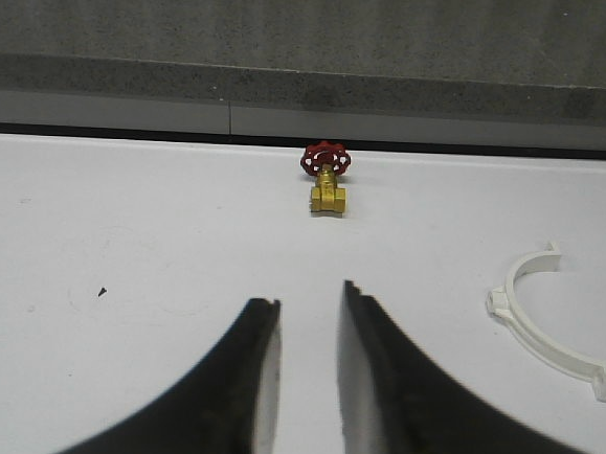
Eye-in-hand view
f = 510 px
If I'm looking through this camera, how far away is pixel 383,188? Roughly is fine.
0.55 meters
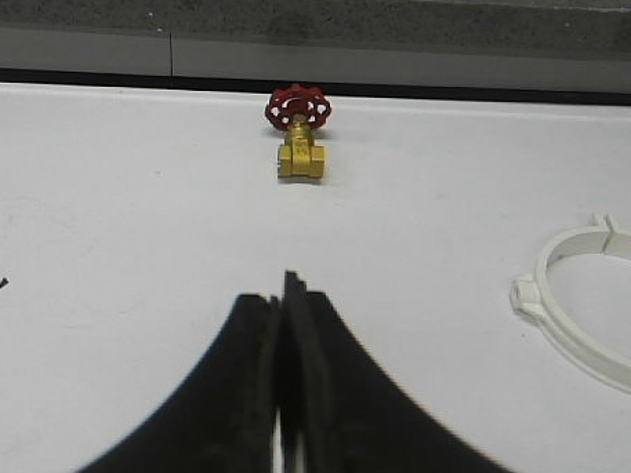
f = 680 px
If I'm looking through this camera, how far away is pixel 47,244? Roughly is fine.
0.44 meters
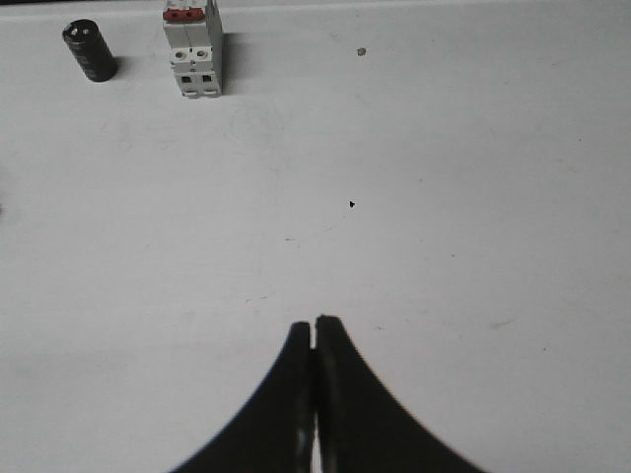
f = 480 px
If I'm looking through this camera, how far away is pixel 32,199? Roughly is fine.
0.39 meters
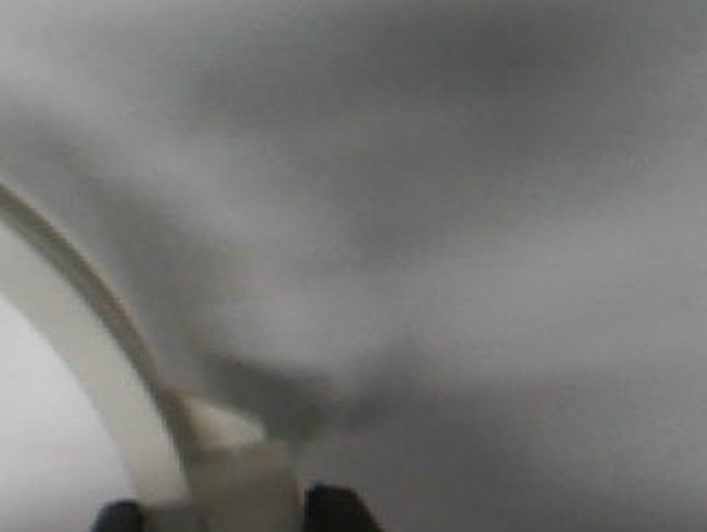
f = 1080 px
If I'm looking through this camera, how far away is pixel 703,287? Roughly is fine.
0.15 meters
